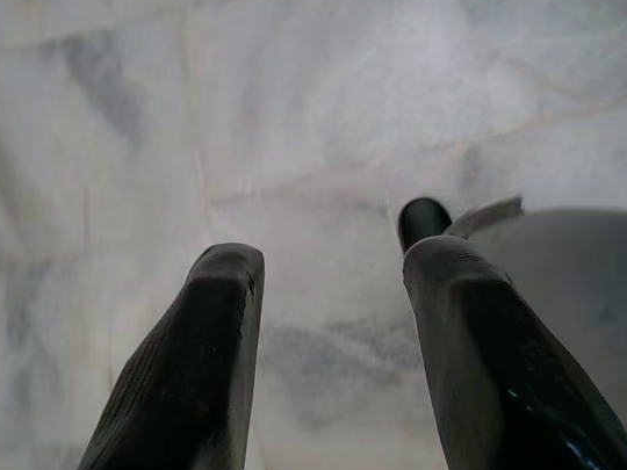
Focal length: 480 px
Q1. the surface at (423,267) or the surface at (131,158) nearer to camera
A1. surface at (423,267)

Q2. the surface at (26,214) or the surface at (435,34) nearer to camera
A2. surface at (435,34)

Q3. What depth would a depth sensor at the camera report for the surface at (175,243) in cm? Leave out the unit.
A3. 67.7

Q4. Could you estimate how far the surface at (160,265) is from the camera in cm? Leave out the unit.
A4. 68.3

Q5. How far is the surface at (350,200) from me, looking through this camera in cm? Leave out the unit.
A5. 63.5

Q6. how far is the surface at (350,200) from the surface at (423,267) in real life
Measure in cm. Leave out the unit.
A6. 54.5

